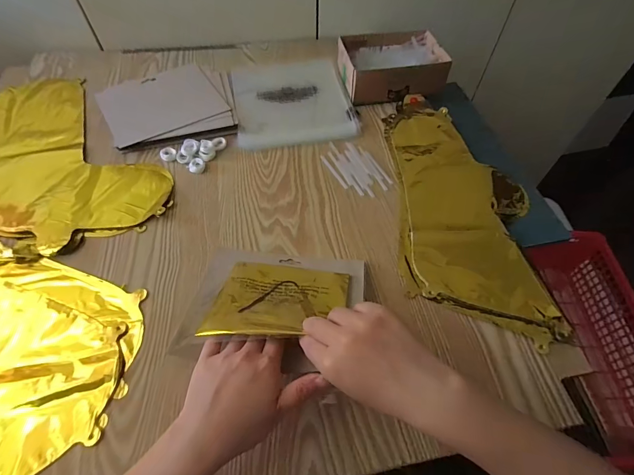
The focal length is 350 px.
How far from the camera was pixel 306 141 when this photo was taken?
597mm

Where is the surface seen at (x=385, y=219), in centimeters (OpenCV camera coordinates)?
(9.9, -2.6, 50.7)

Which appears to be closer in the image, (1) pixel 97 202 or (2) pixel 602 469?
(2) pixel 602 469

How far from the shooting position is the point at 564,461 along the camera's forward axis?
263 mm

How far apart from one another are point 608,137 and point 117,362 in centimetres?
133.8

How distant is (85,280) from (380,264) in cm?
37.8

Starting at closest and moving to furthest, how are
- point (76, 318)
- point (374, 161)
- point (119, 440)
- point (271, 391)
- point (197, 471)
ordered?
1. point (197, 471)
2. point (271, 391)
3. point (119, 440)
4. point (76, 318)
5. point (374, 161)

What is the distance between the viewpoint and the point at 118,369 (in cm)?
38.9

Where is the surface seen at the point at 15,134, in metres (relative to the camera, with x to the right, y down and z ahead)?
(-0.506, -0.174, 0.586)

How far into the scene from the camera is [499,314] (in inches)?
16.78

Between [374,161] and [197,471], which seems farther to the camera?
[374,161]

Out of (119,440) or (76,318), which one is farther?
(76,318)

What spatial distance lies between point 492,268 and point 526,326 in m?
0.079

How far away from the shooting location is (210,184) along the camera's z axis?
1.767ft

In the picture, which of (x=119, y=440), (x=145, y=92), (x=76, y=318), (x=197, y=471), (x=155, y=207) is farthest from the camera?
(x=145, y=92)

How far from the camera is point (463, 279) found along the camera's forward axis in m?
0.455

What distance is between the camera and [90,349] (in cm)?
39.8

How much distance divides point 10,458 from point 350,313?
35.6 cm

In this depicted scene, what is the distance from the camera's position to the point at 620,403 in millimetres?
755

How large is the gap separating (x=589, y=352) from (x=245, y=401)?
886mm

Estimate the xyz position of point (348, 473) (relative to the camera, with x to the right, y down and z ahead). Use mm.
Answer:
(30, 222, 341)

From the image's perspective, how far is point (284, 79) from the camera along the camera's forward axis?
0.678 m

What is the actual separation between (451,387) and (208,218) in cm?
38.0
